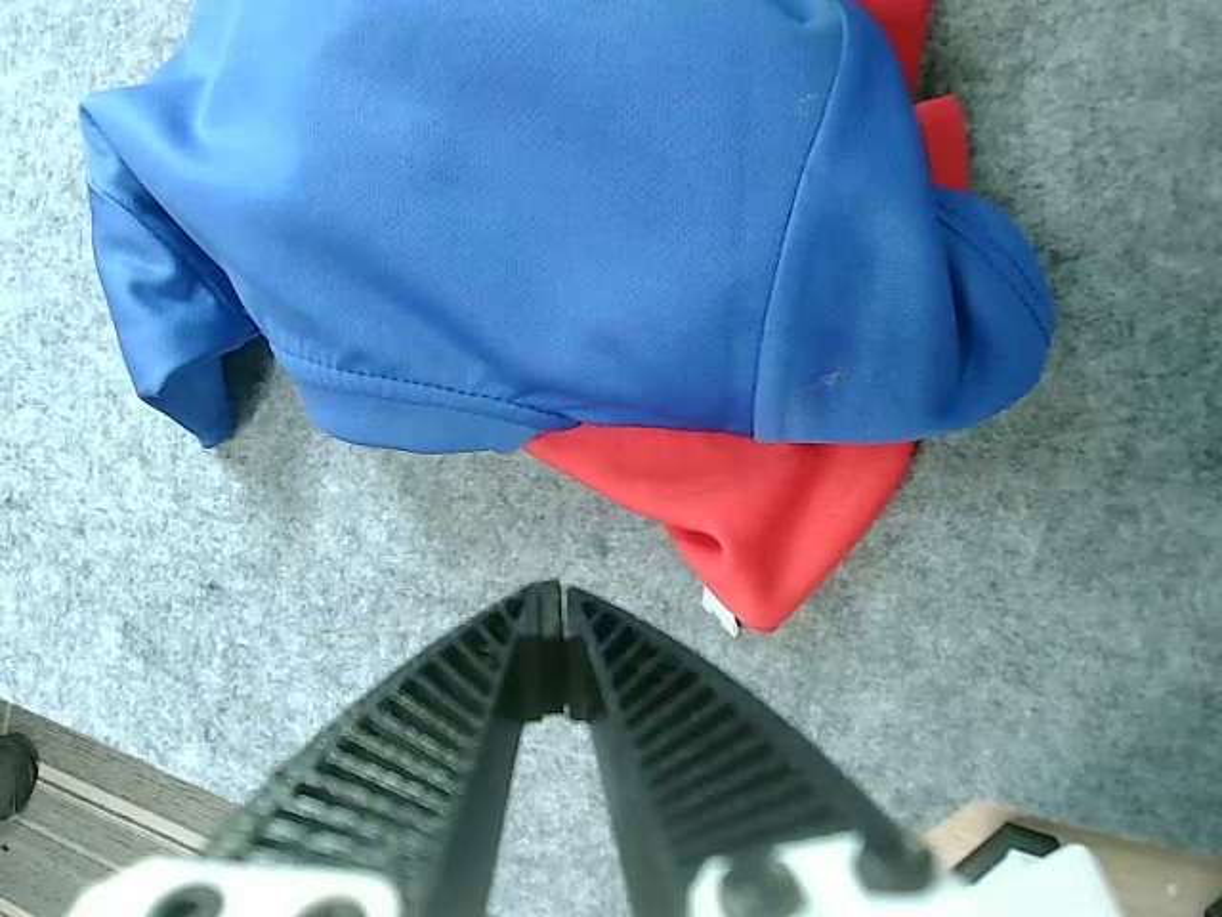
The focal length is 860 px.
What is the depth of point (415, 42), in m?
0.195
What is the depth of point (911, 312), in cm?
19.7
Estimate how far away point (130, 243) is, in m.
0.271
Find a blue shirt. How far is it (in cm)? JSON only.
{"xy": [556, 213], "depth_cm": 19.8}
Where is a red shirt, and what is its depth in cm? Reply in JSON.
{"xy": [783, 516], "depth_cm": 23.6}
